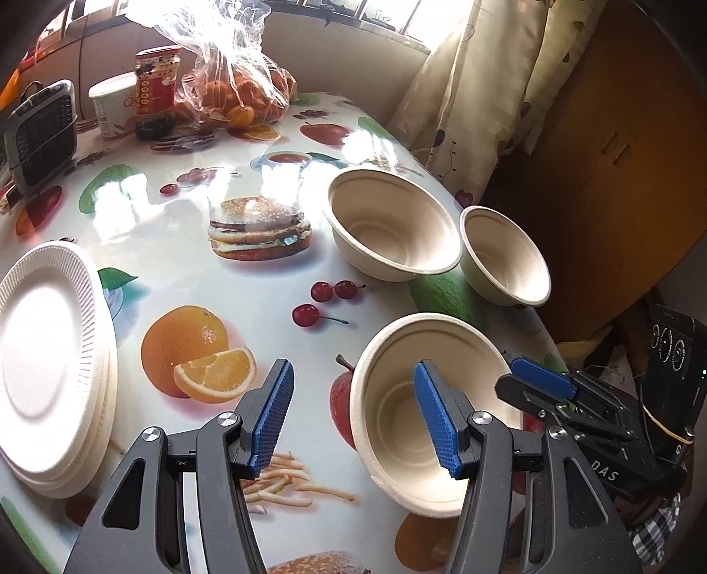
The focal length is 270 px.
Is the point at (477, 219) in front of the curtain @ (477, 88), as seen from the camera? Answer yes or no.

yes

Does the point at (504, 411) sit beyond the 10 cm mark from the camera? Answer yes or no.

yes

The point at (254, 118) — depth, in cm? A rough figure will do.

I'd estimate 32 cm.

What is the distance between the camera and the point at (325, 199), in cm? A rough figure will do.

It's roughly 20 cm from the lens.

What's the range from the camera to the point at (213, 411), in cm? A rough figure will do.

14 cm.

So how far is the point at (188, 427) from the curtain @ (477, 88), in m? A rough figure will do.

It's about 0.66 m.

